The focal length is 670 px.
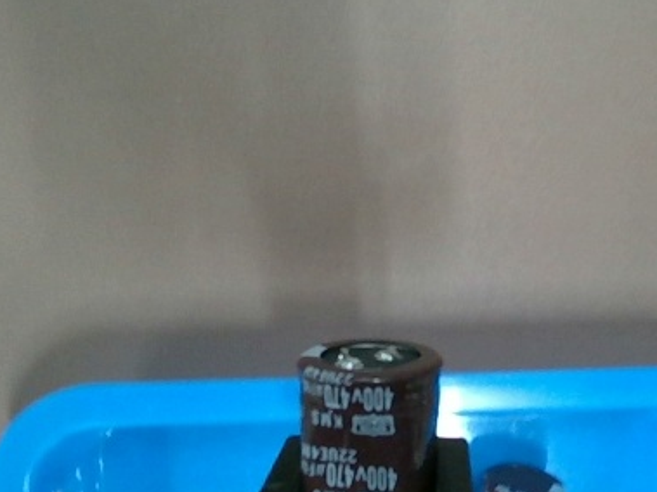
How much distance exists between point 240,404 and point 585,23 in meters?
0.17

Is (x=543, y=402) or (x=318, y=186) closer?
(x=543, y=402)

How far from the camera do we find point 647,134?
0.754 feet

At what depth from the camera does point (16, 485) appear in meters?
0.22

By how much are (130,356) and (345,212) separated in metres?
0.09

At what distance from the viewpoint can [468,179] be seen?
23.4 centimetres

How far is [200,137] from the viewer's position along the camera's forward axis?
0.775ft

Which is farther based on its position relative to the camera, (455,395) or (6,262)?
(6,262)

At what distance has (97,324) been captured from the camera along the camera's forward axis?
0.24 meters

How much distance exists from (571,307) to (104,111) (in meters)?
0.18

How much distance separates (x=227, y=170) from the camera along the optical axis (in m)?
0.24

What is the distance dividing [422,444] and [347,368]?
2.0 centimetres

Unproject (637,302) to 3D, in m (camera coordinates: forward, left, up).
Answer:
(0.238, -0.115, -0.021)

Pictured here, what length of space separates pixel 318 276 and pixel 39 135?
0.342 ft

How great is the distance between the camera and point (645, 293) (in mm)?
237

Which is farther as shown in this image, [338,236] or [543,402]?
[338,236]

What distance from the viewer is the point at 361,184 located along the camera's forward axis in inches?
9.29

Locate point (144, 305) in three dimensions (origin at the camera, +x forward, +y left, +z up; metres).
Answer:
(0.244, 0.063, -0.021)

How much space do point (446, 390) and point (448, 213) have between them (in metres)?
0.06

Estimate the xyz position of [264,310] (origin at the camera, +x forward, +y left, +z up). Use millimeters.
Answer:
(243, 22, -23)

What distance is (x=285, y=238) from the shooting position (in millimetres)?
239
